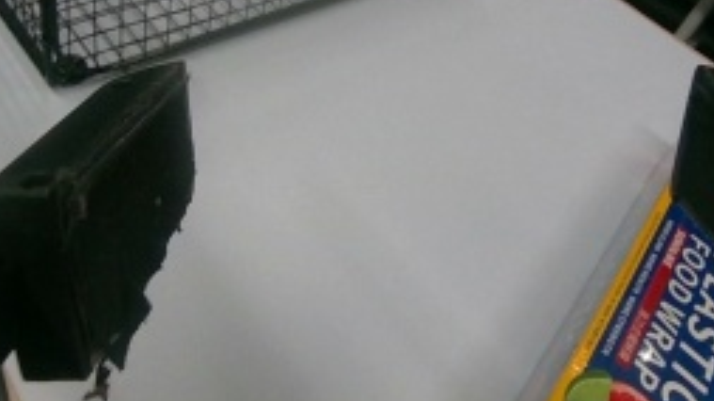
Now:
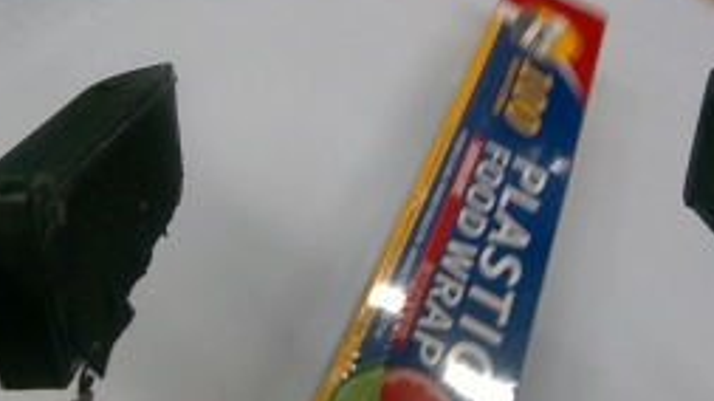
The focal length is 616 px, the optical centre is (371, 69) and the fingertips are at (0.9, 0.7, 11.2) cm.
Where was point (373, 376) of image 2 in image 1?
[603, 382]
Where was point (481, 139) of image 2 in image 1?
[685, 230]
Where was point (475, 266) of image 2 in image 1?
[684, 327]
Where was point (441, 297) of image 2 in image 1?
[656, 341]
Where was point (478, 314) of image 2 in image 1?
[687, 365]
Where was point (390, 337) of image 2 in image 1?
[615, 357]
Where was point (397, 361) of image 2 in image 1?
[622, 377]
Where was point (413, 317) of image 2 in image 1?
[634, 348]
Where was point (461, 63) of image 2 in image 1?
[641, 177]
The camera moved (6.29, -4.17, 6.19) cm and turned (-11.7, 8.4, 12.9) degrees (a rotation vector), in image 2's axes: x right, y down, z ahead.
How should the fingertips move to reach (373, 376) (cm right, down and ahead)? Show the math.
In image 1: (603, 382)
Lens distortion: small
Without the rotation = (603, 382) rotated by (11.7, -8.4, -12.9) degrees = (536, 185)
Parallax in y = 185 − 376 = -191 px
Pixels from centre = 185 − 69 = 116 px
Depth = (focal length × move down − pixels from centre × move ahead) / parallax = (616 × (-4.17) − 116 × 6.19) / (-191) = (-2568.72 − 718.04) / (-191) = -3286.76 / (-191) = 17.2 cm
Right of the camera = (x − centre x) × depth / focal length = (373 − 371) × 17.2 / 616 = 0.1 cm
Down from the camera = (y − centre y) × depth / focal length = (376 − 69) × 17.2 / 616 = 8.6 cm
Offset = (right, down, depth) − fingertips = (0.1, 8.6, 17.2) − (0.9, 0.7, 11.2) = (-0.8, 7.9, 6.0) cm
Between the fingers? no
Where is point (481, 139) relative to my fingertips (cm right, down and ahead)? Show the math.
In image 1: (685, 230)
Lens distortion: small
Without the rotation = (685, 230) rotated by (11.7, -8.4, -12.9) degrees = (586, 38)
Parallax in x = 586 − 481 = 105 px
Pixels from centre = 586 − 371 = 215 px
Depth = (focal length × move right − pixels from centre × move ahead) / parallax = (616 × 6.29 − 215 × 6.19) / 105 = (3874.64 − 1330.85) / 105 = 2543.79 / 105 = 24.2 cm
Right of the camera = (x − centre x) × depth / focal length = (481 − 371) × 24.2 / 616 = 4.3 cm
Down from the camera = (y − centre y) × depth / focal length = (139 − 69) × 24.2 / 616 = 2.8 cm
Offset = (right, down, depth) − fingertips = (4.3, 2.8, 24.2) − (0.9, 0.7, 11.2) = (3.4, 2.1, 13.0) cm
Between the fingers? no
